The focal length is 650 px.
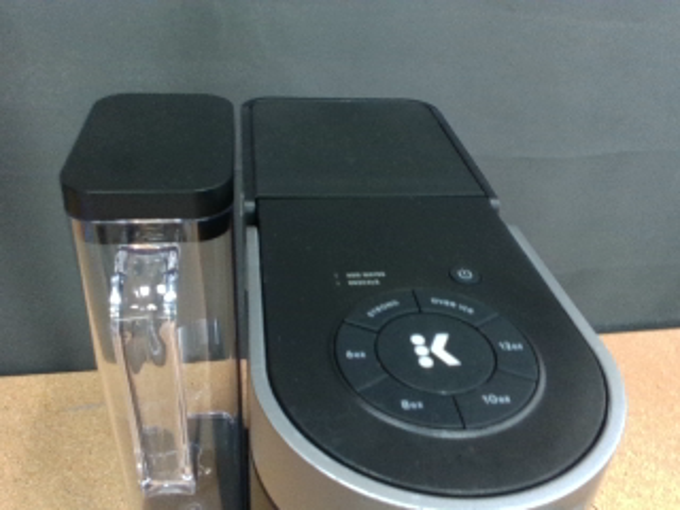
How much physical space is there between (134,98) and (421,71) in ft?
0.894

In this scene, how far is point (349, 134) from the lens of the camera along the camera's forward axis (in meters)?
0.357

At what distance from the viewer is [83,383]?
0.598m

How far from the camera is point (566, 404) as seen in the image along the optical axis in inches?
7.81

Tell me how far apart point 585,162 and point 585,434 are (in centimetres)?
49.9

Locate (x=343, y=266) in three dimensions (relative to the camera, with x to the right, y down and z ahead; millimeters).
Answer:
(-3, 5, 251)

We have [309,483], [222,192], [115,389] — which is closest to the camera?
[309,483]

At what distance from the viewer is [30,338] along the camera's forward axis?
60.1cm

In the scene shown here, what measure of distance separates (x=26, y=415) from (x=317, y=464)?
48.0 centimetres

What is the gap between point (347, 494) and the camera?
6.74 inches

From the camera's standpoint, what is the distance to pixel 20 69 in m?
0.487

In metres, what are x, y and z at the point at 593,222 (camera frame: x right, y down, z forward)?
(0.251, -0.033, 0.675)

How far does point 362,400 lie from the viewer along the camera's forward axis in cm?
19.3

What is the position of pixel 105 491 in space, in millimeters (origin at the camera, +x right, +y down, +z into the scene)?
(-190, 184, 508)

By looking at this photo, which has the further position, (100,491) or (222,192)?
(100,491)

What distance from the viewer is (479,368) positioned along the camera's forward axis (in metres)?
0.207

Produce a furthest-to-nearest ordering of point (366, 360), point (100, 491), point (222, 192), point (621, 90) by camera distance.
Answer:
point (621, 90)
point (100, 491)
point (222, 192)
point (366, 360)

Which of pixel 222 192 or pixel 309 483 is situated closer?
pixel 309 483

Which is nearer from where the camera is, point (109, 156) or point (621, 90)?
point (109, 156)

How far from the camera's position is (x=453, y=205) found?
11.73 inches

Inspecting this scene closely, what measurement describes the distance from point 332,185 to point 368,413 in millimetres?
141

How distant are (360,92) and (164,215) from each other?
0.979 ft

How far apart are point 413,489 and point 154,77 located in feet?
1.407
